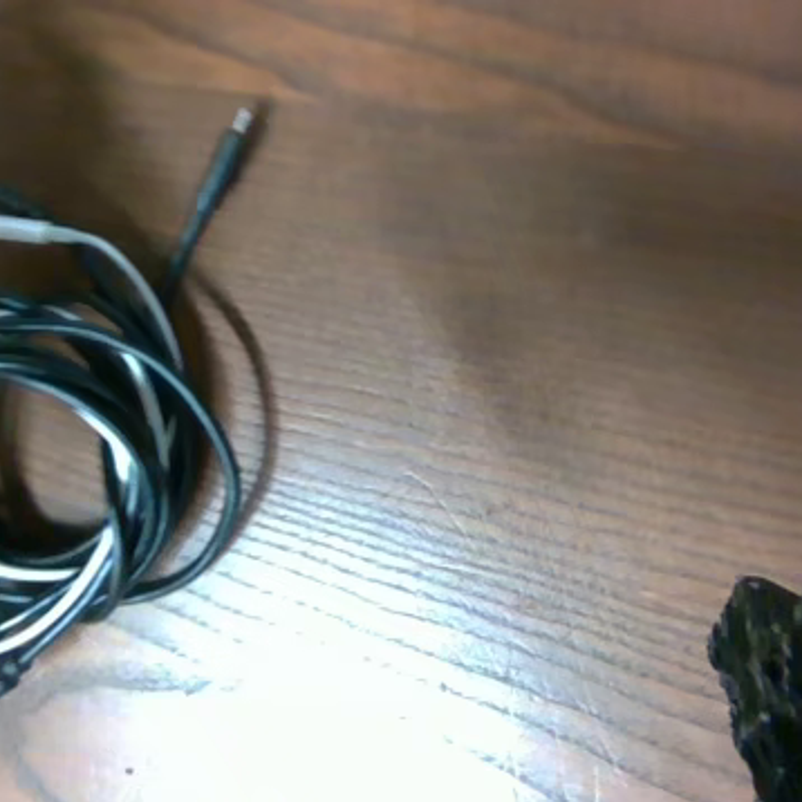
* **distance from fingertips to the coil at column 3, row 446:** 19.2 cm.
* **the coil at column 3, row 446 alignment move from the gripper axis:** Left by 11.4 cm, then down by 4.7 cm.
